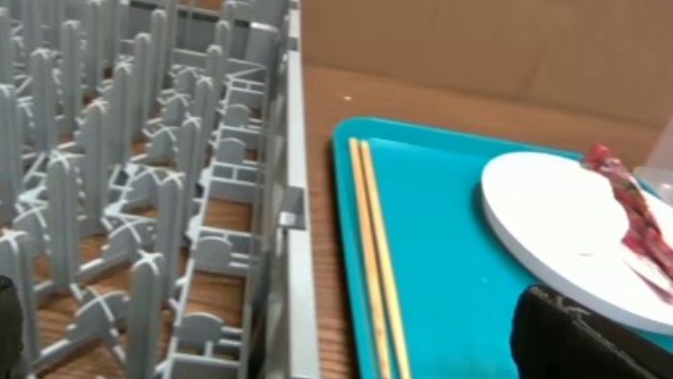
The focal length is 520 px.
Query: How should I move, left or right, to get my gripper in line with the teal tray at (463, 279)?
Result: right
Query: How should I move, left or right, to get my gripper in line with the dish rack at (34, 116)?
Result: left
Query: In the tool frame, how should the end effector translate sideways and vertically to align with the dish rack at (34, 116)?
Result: 16.0 cm left, 7.8 cm down
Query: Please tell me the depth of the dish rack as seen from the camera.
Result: 35.0 cm
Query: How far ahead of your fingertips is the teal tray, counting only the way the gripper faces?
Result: 19.3 cm
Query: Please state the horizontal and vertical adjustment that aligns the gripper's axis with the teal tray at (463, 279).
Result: 13.1 cm right, 17.5 cm down
